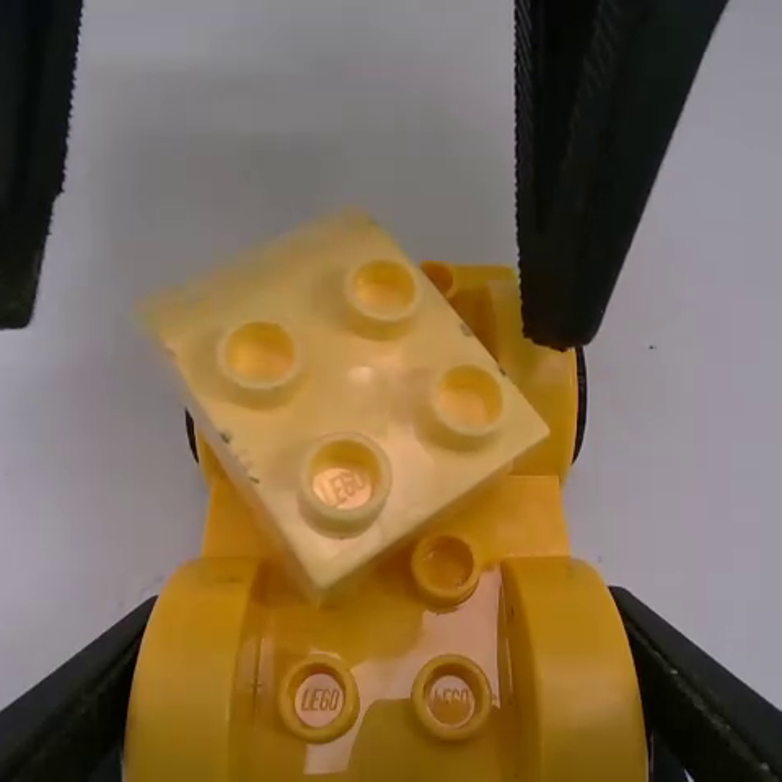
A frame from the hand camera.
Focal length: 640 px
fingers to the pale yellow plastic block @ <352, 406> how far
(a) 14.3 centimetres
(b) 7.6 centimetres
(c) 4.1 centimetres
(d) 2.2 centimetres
(c) 4.1 centimetres
